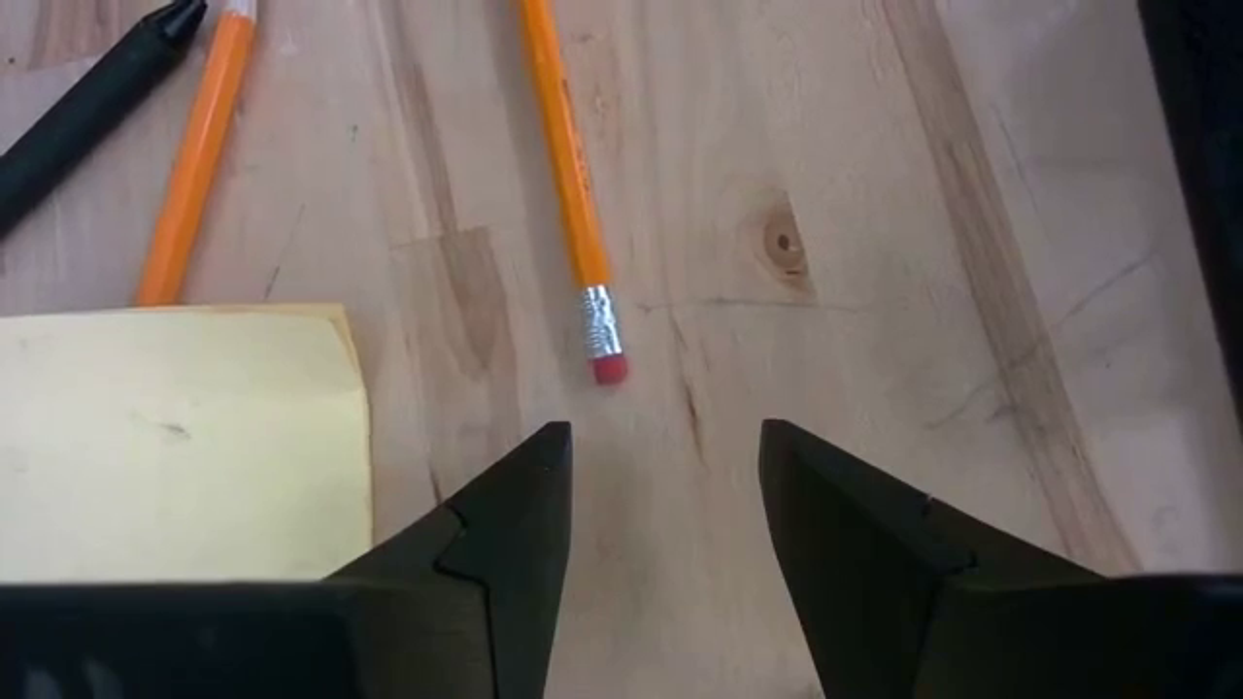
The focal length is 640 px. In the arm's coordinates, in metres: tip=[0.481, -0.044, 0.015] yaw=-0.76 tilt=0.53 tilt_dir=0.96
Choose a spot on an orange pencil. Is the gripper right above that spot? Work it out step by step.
Orange pencil: at (604, 358)
Spot straight below the gripper: (680, 456)
Gap right in the picture ~ -0.015 m
Gap up in the picture ~ 0.020 m
Picture right, in the arm's axes = (cos(yaw), sin(yaw)) = (cos(-0.76), sin(-0.76)) = (0.725, -0.689)
Picture up, in the arm's axes = (-sin(yaw), cos(yaw)) = (0.689, 0.725)
Move = gap right * picture right + gap up * picture up = -0.015 * (0.725, -0.689) + 0.020 * (0.689, 0.725) = (0.003, 0.025) m
Goal = tip + move = (0.481, -0.044) + (0.003, 0.025) = (0.484, -0.019) m
Distance to move = sqrt(0.003**2 + 0.025**2) = 0.025 m
Lined up (within 0.02 m)? 0.025 >= 0.02, so no
